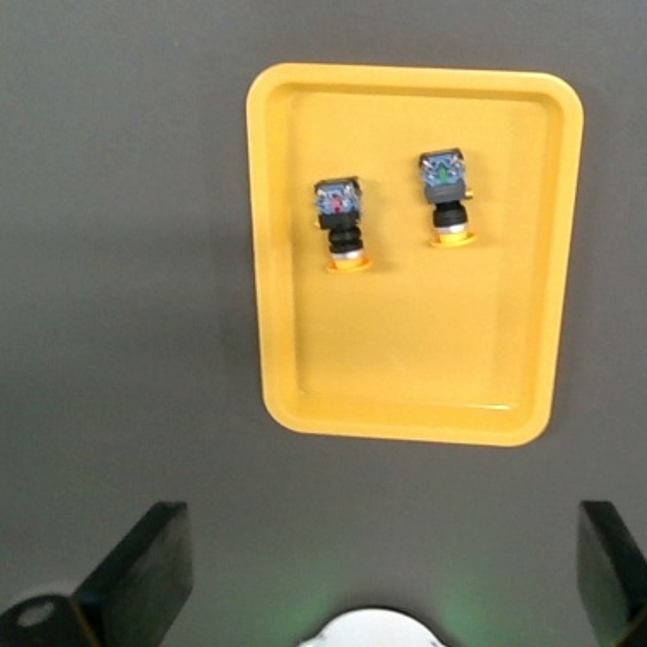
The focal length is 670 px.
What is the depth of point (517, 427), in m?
0.620
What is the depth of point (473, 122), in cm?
54.9
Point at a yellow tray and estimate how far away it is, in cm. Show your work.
Position in the image: (432, 344)
Opposite edges: (402, 437), (416, 69)
Size in the image = √((416 - 402)² + (437 - 69)²) = 368 px
Physical size ≈ 33.2 cm
Depth = focal length · physical size / size in the image = 670 · 33.2 / 368 = 60.4 cm
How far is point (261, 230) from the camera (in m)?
0.562
